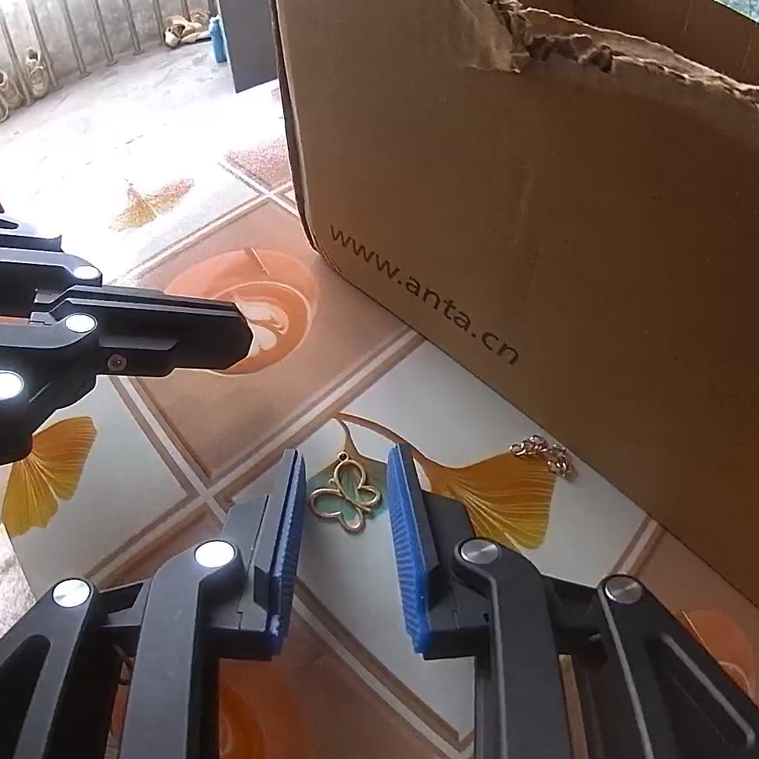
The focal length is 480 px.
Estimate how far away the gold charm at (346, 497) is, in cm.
15.0
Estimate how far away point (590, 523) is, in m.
0.127
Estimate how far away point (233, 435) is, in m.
0.153
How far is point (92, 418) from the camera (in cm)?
15.9
